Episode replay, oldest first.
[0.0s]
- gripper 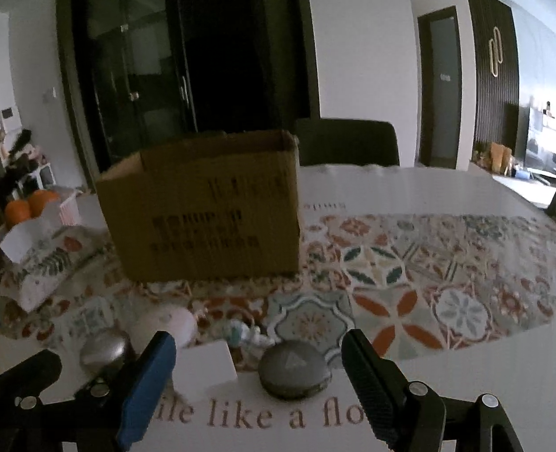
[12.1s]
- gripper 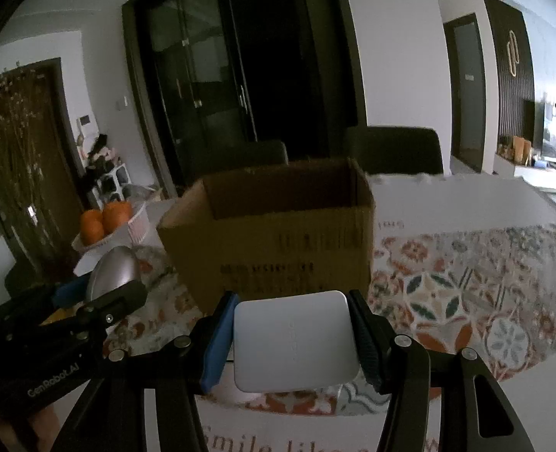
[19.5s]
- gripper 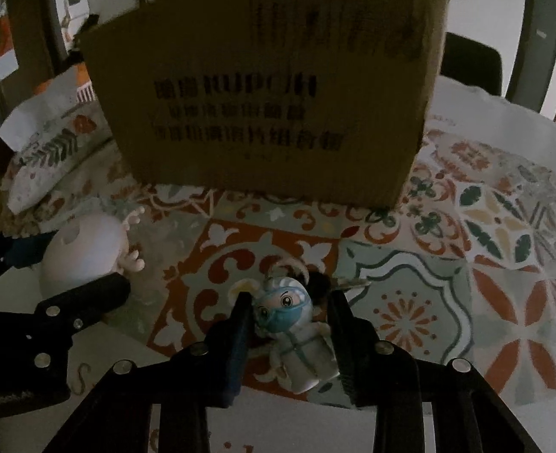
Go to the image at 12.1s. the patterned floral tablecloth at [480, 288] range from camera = 9.4 inches
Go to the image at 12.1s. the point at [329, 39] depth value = 46.1 inches
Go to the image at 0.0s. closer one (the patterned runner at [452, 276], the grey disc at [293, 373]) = the grey disc
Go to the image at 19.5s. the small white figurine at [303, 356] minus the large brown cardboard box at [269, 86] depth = -1.2 inches
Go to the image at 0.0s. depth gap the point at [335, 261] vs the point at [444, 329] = 4.6 inches
